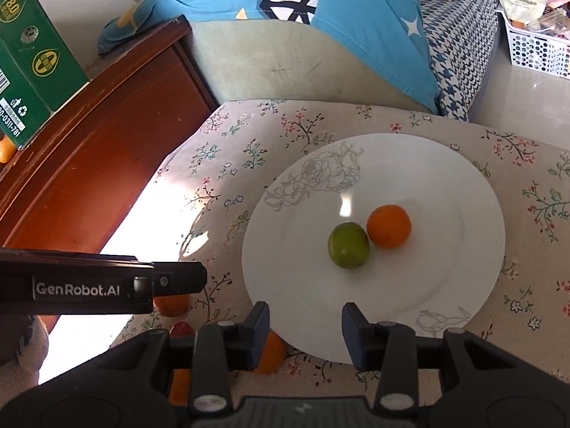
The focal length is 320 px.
**Suppose another picture is butted against this photo's right edge. Is the orange fruit located at (388, 224) nearer that shared border than the opposite edge?**
yes

**Does dragging the floral cloth located at (568, 297) rightward take it away from the middle of the image?**
yes

